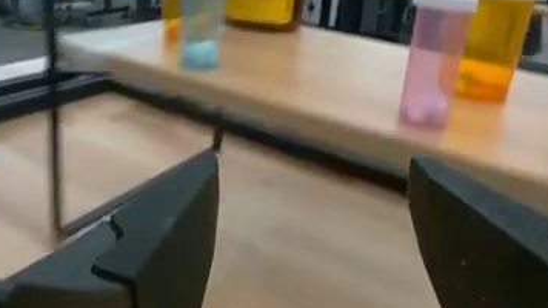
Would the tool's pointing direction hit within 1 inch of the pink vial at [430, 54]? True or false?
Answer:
false
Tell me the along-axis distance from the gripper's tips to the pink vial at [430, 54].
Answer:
120 millimeters
